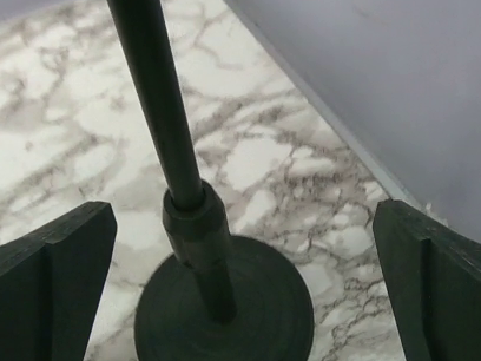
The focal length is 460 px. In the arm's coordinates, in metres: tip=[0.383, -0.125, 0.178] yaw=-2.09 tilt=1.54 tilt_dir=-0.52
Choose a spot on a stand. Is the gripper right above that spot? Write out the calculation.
Stand: pixel (224, 327)
Going straight down, the gripper lands at: (261, 346)
Offset right in the image ≈ -0.023 m
Offset up in the image ≈ 0.011 m
Image right, in the arm's axes = (cos(yaw), sin(yaw)) = (cos(-2.09), sin(-2.09)) = (-0.496, -0.868)
Image up, in the arm's axes = (-sin(yaw), cos(yaw)) = (0.868, -0.496)
Move = offset right · image right + offset up · image up = -0.023 · (-0.496, -0.868) + 0.011 · (0.868, -0.496) = (0.021, 0.015) m
New position = tip + move = (0.383, -0.125) + (0.021, 0.015) = (0.404, -0.110) m
Length of the move = √(0.021² + 0.015²) = 0.026 m
Lined up (within 0.02 m)? 0.026 ≥ 0.02, so no
